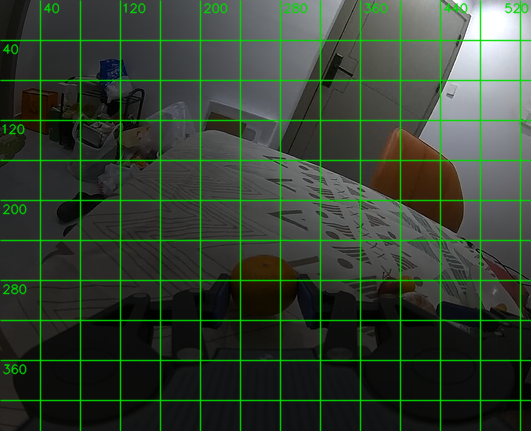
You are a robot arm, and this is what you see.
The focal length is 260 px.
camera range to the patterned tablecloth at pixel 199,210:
23.8 cm
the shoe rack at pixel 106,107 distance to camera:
137.3 cm
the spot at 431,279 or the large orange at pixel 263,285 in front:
the large orange at pixel 263,285
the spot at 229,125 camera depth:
157.6 cm
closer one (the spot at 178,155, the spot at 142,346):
the spot at 142,346
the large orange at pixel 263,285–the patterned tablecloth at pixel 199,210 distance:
12.9 cm
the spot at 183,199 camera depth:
24.5 cm
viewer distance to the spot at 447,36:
114.9 cm
